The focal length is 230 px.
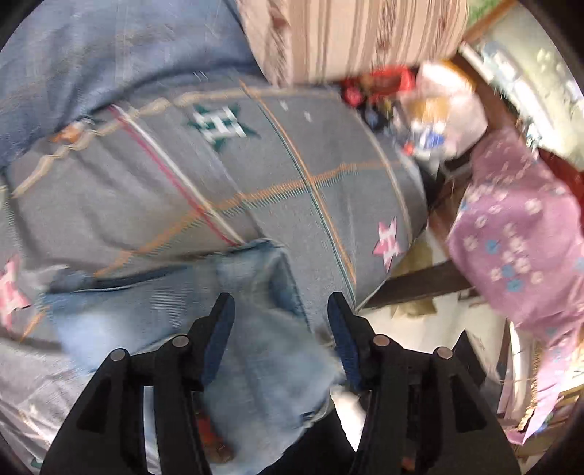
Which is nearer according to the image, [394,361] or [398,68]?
[394,361]

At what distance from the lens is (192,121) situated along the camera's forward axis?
0.269 metres

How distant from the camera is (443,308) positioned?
106.9cm

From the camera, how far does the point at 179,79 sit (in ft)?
0.960

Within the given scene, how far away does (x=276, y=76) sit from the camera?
0.354 m

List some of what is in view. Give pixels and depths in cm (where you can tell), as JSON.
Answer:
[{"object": "faded blue jeans", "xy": [256, 351]}, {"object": "grey patterned bedspread", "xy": [219, 183], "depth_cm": 25.7}, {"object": "striped beige pillow", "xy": [358, 37]}]

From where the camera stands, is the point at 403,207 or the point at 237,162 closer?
the point at 237,162

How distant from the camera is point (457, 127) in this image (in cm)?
37.6

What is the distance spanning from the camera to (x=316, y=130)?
0.364 m

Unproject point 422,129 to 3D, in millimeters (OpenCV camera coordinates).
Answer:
(333, -260, 413)

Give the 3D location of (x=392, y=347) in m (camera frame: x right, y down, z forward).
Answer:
(0.041, 0.041, 0.071)

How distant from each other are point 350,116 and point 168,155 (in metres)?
0.389

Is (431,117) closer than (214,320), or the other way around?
(214,320)

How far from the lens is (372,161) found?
15.88 inches

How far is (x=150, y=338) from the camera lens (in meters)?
0.160

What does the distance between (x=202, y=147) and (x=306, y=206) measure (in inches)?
6.33

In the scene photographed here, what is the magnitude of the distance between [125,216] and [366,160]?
406 mm

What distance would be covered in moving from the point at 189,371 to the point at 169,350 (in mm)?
11
